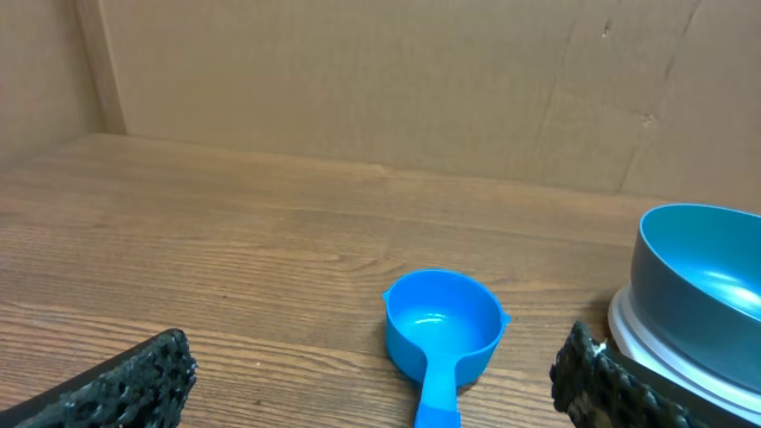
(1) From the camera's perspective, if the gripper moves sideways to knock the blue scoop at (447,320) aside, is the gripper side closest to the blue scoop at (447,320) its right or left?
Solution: Right
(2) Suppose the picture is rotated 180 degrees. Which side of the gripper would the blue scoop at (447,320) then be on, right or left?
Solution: Left
